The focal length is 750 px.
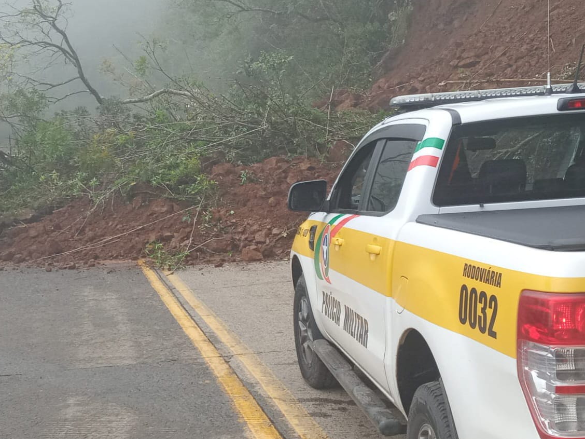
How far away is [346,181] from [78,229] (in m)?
9.44

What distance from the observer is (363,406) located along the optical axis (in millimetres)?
3878

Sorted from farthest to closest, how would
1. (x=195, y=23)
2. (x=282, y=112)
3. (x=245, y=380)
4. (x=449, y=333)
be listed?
(x=195, y=23) → (x=282, y=112) → (x=245, y=380) → (x=449, y=333)

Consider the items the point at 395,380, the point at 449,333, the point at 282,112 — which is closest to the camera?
the point at 449,333

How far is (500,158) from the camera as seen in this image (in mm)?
3834

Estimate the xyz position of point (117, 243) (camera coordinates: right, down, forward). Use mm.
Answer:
(-2988, 403, 12876)

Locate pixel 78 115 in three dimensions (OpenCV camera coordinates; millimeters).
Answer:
(-5234, -2544, 18457)

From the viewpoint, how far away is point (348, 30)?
2524 cm

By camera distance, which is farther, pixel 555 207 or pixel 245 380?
pixel 245 380

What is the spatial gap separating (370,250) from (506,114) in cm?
98

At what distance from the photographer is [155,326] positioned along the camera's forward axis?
798cm

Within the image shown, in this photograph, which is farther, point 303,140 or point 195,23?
point 195,23

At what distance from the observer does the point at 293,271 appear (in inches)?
235

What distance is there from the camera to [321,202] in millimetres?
5219

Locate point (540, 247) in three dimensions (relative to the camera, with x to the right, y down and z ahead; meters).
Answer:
(0.78, 0.09, 2.38)

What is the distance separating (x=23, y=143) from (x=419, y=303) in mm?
15615

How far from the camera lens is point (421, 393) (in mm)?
3109

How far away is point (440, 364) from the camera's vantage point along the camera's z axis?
9.33 ft

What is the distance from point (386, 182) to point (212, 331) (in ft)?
13.0

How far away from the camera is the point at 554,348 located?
2.26m

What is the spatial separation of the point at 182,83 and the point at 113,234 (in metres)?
8.19

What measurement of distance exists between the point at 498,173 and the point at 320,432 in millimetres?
2103

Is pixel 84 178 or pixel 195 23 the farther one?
pixel 195 23
